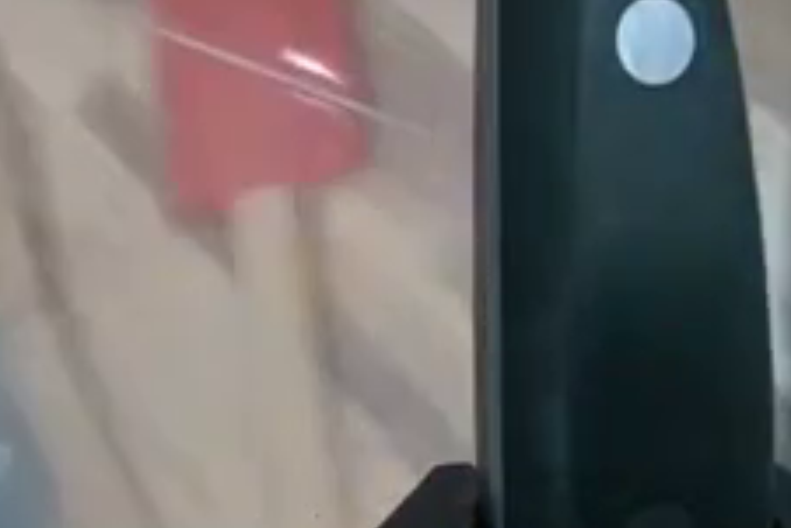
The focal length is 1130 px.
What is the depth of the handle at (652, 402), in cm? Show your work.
Physical size: about 2.1 cm
Edge pixels: (484, 402), (771, 402)
Apparent size = 771 - 484 = 287 px
Distance = focal length * physical size / apparent size = 1130 * 2.1 / 287 = 8.3 cm
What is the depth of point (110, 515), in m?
0.327
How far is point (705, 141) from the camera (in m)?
0.079
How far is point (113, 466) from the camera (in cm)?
32.6
